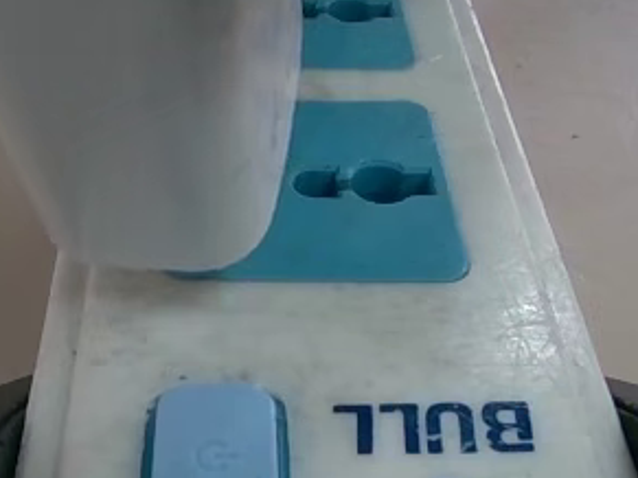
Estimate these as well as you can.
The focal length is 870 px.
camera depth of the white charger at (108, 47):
6 cm
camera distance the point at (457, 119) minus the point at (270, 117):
3 cm
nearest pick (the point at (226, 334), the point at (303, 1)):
The point at (226, 334)
